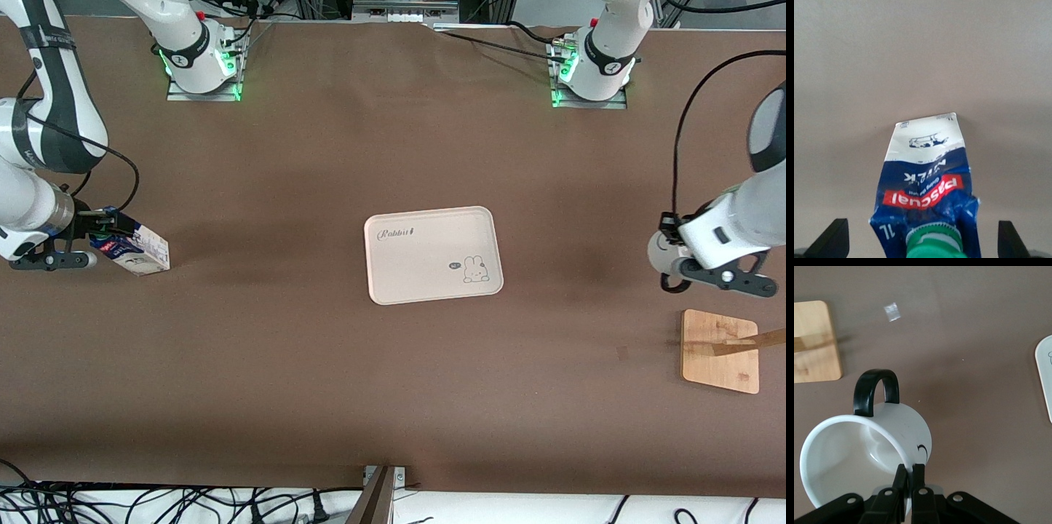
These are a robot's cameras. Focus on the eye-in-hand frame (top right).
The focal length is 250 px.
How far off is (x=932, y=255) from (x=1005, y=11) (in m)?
0.25

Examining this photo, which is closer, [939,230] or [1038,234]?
[939,230]

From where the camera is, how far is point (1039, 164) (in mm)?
318

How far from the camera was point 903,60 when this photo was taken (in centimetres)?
28.8

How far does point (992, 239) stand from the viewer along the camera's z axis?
354 millimetres

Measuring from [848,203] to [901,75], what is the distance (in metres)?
0.18

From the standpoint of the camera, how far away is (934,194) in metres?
0.15

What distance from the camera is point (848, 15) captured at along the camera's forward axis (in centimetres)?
27.7

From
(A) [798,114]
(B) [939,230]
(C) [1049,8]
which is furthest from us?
(A) [798,114]

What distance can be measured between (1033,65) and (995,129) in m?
0.09

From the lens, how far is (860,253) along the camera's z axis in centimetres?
36.7

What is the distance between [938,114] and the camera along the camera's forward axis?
0.997ft

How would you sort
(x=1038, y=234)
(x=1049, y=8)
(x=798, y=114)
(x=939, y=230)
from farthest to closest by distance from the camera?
(x=1038, y=234), (x=798, y=114), (x=1049, y=8), (x=939, y=230)

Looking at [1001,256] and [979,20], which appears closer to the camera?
[1001,256]

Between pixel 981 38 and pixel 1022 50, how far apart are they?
0.05 meters

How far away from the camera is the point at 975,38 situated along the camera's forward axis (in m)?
0.28

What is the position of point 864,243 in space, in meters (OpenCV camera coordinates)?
(-0.082, 0.161, 0.361)

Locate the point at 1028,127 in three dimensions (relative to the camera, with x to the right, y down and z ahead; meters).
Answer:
(0.130, -0.002, 0.305)

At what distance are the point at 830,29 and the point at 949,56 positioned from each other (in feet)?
0.43

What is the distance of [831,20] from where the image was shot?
0.28 metres

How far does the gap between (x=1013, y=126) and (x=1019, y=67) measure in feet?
0.23

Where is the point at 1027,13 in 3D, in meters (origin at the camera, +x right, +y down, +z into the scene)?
(0.114, -0.125, 0.269)
